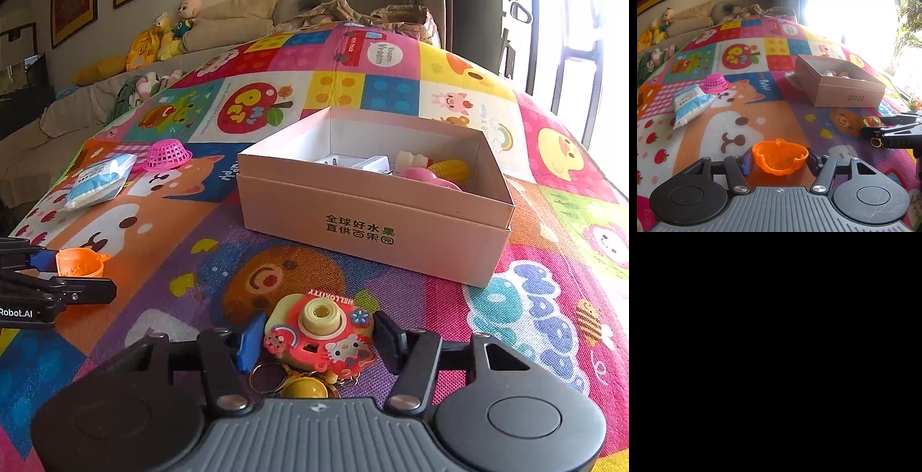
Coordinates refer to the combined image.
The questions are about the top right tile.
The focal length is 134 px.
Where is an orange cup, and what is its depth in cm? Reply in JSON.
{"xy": [779, 157], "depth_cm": 13.8}
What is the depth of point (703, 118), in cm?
21.9
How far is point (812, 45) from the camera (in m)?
0.527
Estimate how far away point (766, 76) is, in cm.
38.1
